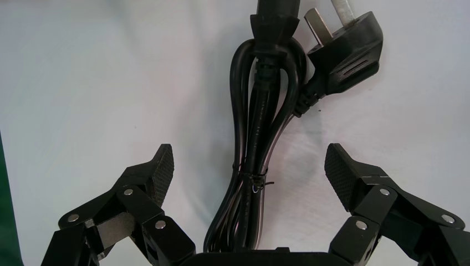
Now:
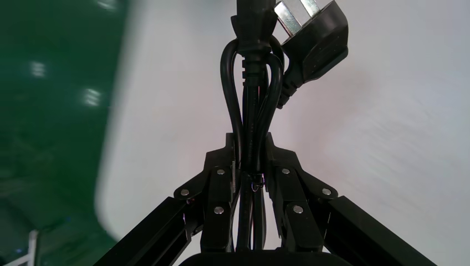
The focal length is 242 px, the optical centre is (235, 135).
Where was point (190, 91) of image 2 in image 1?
[65, 114]
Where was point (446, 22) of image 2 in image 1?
out of view
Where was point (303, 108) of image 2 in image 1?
[183, 112]
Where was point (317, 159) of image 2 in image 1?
[215, 167]
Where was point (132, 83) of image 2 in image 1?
[4, 117]
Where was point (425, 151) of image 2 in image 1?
[322, 138]
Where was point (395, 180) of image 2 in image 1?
[300, 177]
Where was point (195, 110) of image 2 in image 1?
[78, 134]
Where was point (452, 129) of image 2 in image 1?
[343, 107]
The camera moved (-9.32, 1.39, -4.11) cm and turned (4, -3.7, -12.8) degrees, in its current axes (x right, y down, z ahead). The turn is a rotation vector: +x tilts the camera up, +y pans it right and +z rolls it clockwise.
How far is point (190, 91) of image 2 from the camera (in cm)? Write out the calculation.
Match in image 1: (65, 114)
Lens distortion: small
Without the rotation = (65, 114) rotated by (-4, 3.7, 12.8) degrees = (95, 98)
Shift in x = 95 - 190 = -95 px
Pixels from centre = 95 - 235 = -140 px
Depth = (focal length · move right - pixels from centre · move ahead) / shift = (242 · (-9.32) - (-140) · (-4.11)) / (-95) = (-2255.44 - 575.4) / (-95) = -2830.84 / (-95) = 29.8 cm
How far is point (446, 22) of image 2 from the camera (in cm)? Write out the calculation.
Match in image 1: out of view, so can't triangulate
Depth by eye ≈ 18.5 cm
